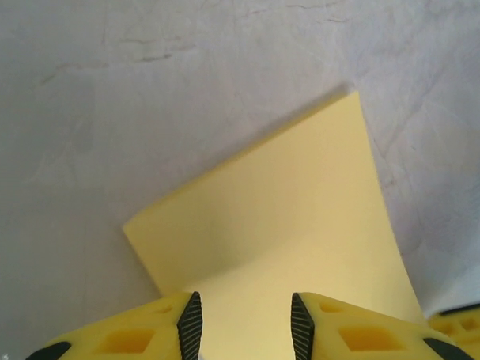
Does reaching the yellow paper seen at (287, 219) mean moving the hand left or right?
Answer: right
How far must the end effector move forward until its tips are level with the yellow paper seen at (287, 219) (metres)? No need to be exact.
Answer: 0.03 m
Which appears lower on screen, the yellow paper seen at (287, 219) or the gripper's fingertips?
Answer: the gripper's fingertips
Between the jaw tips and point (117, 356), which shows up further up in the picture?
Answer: the jaw tips
